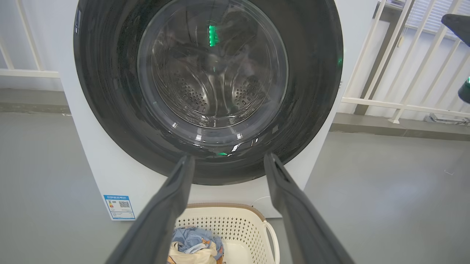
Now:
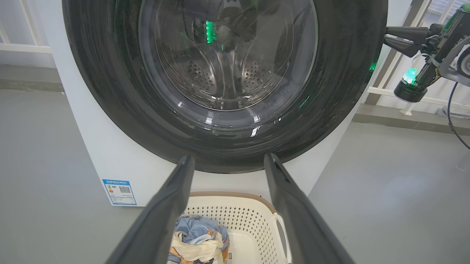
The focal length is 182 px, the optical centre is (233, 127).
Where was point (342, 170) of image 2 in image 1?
[333, 179]
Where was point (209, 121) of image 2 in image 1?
[199, 138]
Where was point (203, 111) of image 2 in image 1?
[195, 129]
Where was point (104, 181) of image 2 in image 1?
[105, 196]
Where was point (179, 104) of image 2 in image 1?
[173, 124]
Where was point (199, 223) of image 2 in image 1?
[194, 234]
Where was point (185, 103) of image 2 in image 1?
[178, 123]
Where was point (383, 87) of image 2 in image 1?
[369, 98]
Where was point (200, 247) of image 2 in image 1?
[195, 255]
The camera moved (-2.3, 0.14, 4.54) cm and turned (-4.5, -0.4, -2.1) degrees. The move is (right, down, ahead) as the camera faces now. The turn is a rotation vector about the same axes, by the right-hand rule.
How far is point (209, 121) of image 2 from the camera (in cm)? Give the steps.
Match in image 1: (199, 138)
Lens distortion: small
With the camera's turn undone = (199, 138) rotated by (4.5, 0.4, 2.1) degrees = (200, 122)
Disparity in x = 200 - 209 = -9 px, too small to triangulate
Depth ~ 38.0 cm
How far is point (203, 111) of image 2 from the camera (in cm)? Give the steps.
Match in image 1: (195, 129)
Lens distortion: small
With the camera's turn undone = (195, 129) rotated by (4.5, 0.4, 2.1) degrees = (196, 113)
Disparity in x = 196 - 203 = -7 px, too small to triangulate
Depth ~ 37.5 cm
